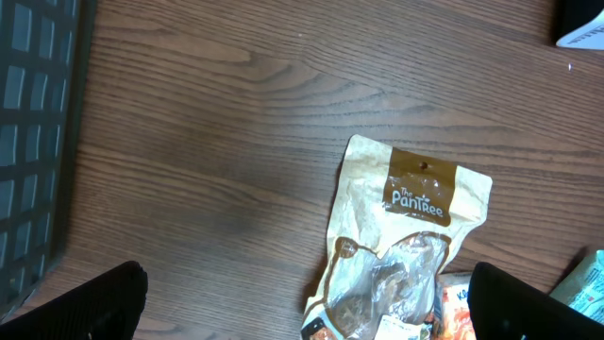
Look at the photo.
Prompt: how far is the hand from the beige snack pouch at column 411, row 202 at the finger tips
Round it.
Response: About 22 cm.

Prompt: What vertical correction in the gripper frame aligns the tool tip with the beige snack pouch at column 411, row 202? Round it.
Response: Down 8 cm.

